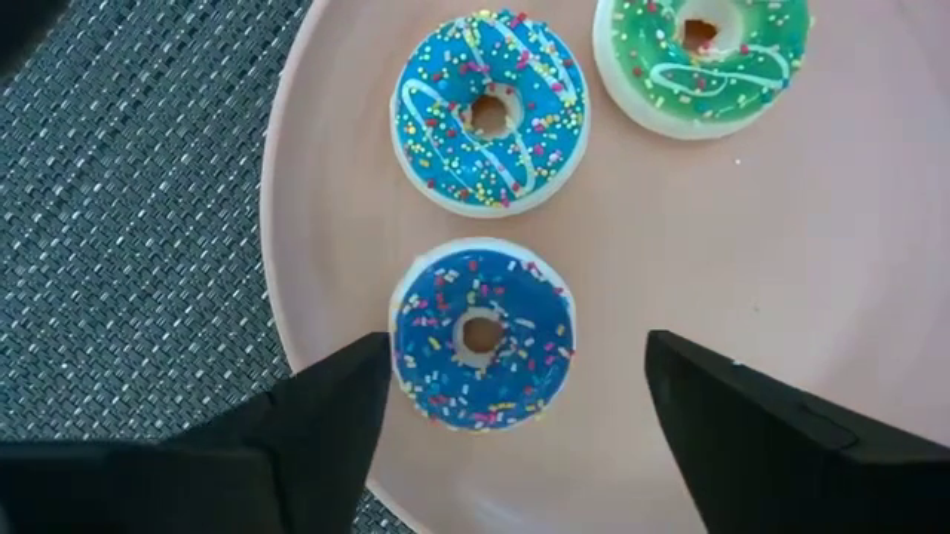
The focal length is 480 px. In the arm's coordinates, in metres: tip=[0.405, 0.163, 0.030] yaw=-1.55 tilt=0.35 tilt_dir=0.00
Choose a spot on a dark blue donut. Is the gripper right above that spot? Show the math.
Dark blue donut: at (483, 337)
Where the gripper would land: (520, 352)
Error right in the image ~ -0.009 m
Error up in the image ~ 0.003 m
Image right, in the arm's axes = (cos(yaw), sin(yaw)) = (cos(-1.55), sin(-1.55)) = (0.021, -1.000)
Image up, in the arm's axes = (-sin(yaw), cos(yaw)) = (1.000, 0.021)
Move = error right * image right + error up * image up = -0.009 * (0.021, -1.000) + 0.003 * (1.000, 0.021) = (0.003, 0.009) m
Target = tip + move = (0.405, 0.163) + (0.003, 0.009) = (0.408, 0.172) m
Length of the move = sqrt(0.003**2 + 0.009**2) = 0.009 m
Lined up (within 0.02 m)? 0.009 < 0.02, so yes
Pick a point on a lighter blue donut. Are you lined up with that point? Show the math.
Lighter blue donut: at (489, 110)
Where the gripper would land: (520, 352)
Error right in the image ~ -0.008 m
Error up in the image ~ 0.059 m
Image right, in the arm's axes = (cos(yaw), sin(yaw)) = (cos(-1.55), sin(-1.55)) = (0.021, -1.000)
Image up, in the arm's axes = (-sin(yaw), cos(yaw)) = (1.000, 0.021)
Move = error right * image right + error up * image up = -0.008 * (0.021, -1.000) + 0.059 * (1.000, 0.021) = (0.059, 0.009) m
Target = tip + move = (0.405, 0.163) + (0.059, 0.009) = (0.464, 0.172) m
Length of the move = sqrt(0.059**2 + 0.009**2) = 0.060 m
Lined up (within 0.02 m)? 0.060 >= 0.02, so no
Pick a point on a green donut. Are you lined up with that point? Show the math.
Green donut: at (701, 64)
Where the gripper would land: (520, 352)
Error right in the image ~ 0.042 m
Error up in the image ~ 0.068 m
Image right, in the arm's axes = (cos(yaw), sin(yaw)) = (cos(-1.55), sin(-1.55)) = (0.021, -1.000)
Image up, in the arm's axes = (-sin(yaw), cos(yaw)) = (1.000, 0.021)
Move = error right * image right + error up * image up = 0.042 * (0.021, -1.000) + 0.068 * (1.000, 0.021) = (0.069, -0.041) m
Target = tip + move = (0.405, 0.163) + (0.069, -0.041) = (0.474, 0.122) m
Length of the move = sqrt(0.069**2 + (-0.041)**2) = 0.080 m
Lined up (within 0.02 m)? 0.080 >= 0.02, so no
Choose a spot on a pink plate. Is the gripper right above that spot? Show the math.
Pink plate: at (831, 252)
Where the gripper would land: (520, 352)
Error right in the image ~ 0.087 m
Error up in the image ~ 0.024 m
Image right, in the arm's axes = (cos(yaw), sin(yaw)) = (cos(-1.55), sin(-1.55)) = (0.021, -1.000)
Image up, in the arm's axes = (-sin(yaw), cos(yaw)) = (1.000, 0.021)
Move = error right * image right + error up * image up = 0.087 * (0.021, -1.000) + 0.024 * (1.000, 0.021) = (0.026, -0.086) m
Target = tip + move = (0.405, 0.163) + (0.026, -0.086) = (0.431, 0.077) m
Length of the move = sqrt(0.026**2 + (-0.086)**2) = 0.090 m
Lined up (within 0.02 m)? 0.090 >= 0.02, so no
